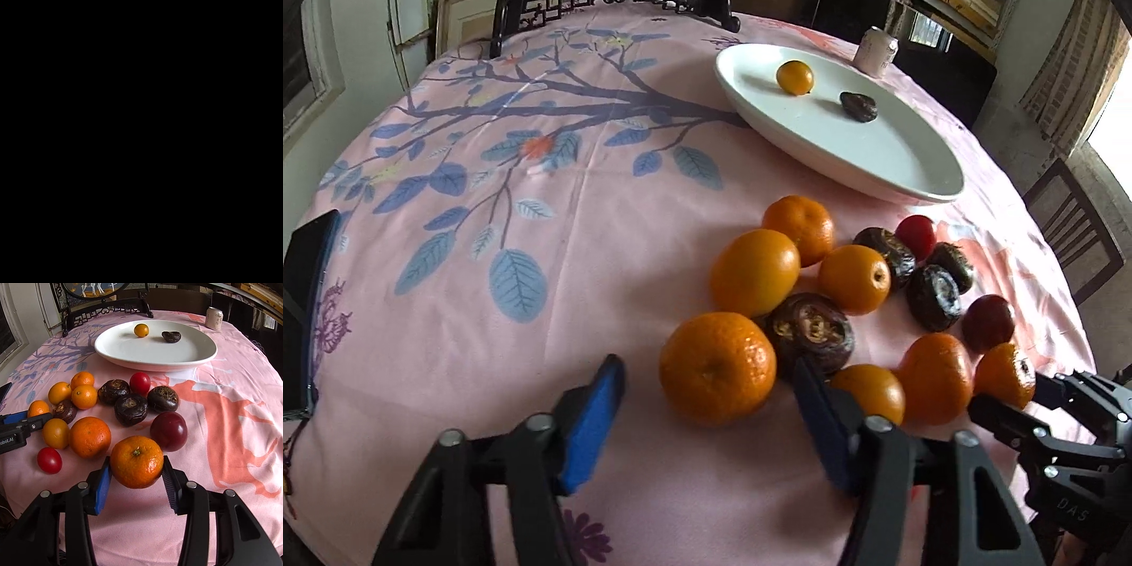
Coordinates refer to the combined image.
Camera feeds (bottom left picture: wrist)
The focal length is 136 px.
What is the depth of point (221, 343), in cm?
26.9
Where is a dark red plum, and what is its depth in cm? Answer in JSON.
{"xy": [168, 431], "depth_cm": 12.0}
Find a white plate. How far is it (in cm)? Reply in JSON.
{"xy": [183, 359], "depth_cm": 22.3}
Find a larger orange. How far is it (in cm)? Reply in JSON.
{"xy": [90, 437], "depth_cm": 12.3}
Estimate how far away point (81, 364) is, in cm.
25.2
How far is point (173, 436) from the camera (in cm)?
11.9
